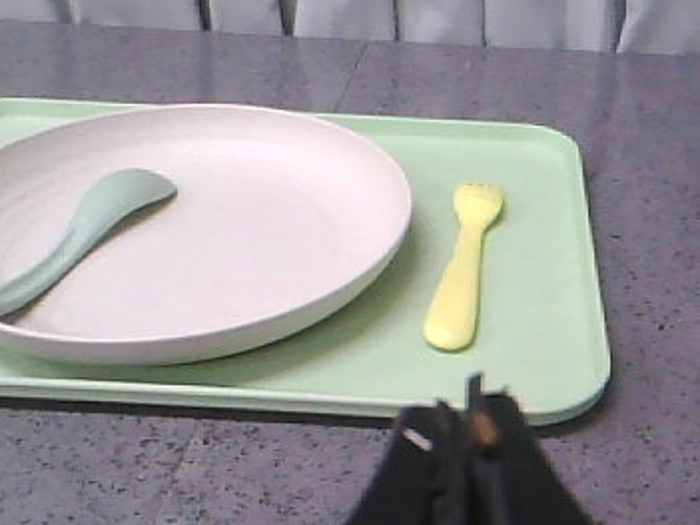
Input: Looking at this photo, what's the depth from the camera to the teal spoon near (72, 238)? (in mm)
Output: approx. 488 millimeters
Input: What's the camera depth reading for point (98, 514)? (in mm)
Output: approx. 353 millimeters
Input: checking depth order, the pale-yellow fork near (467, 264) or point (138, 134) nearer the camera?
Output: the pale-yellow fork near (467, 264)
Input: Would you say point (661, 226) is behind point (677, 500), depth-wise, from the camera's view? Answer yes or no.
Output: yes
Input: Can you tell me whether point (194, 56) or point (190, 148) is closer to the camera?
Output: point (190, 148)
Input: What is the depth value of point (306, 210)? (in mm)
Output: approx. 526 millimeters
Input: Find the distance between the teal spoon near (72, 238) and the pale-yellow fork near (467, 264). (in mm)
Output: approx. 190 millimeters
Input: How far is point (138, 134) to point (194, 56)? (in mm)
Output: approx. 192 millimeters
